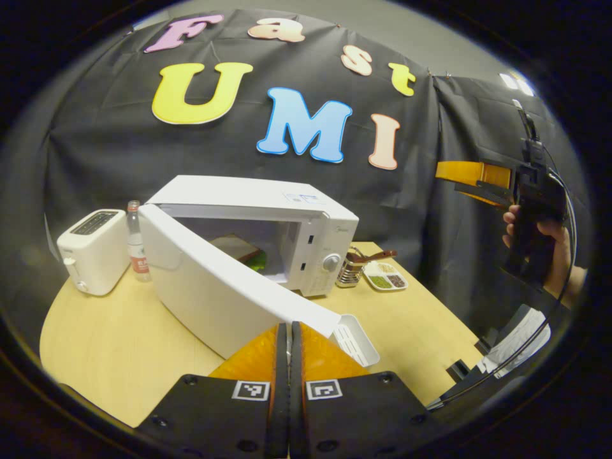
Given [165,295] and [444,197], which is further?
[444,197]

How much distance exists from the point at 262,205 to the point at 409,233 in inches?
37.09

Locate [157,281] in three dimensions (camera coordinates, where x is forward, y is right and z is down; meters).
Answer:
(0.301, -0.280, 0.113)

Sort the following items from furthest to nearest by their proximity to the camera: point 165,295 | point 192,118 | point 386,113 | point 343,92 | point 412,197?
1. point 412,197
2. point 386,113
3. point 343,92
4. point 192,118
5. point 165,295

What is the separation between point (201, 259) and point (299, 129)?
0.711 metres

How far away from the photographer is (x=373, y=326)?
47.0cm

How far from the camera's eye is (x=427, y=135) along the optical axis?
89.6 cm

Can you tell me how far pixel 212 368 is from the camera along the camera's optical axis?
0.262 m

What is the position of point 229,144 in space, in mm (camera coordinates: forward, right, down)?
(625, -263, -345)

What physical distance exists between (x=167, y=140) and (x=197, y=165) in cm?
15.6

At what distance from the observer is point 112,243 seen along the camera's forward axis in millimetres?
346

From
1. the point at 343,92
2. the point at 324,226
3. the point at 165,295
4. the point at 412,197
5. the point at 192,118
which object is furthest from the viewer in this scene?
the point at 412,197

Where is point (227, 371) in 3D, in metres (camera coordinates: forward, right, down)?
(0.071, -0.036, 0.080)

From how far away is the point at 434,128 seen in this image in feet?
2.873

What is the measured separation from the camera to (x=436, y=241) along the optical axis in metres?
0.946

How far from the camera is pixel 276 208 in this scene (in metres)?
0.398

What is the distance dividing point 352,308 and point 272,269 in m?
0.261

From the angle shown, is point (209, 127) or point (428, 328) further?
point (209, 127)

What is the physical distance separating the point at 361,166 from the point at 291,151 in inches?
13.36

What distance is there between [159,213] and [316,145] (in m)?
0.677

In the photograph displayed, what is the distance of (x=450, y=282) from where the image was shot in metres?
0.880

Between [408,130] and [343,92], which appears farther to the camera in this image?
[408,130]

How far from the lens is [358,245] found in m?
0.944
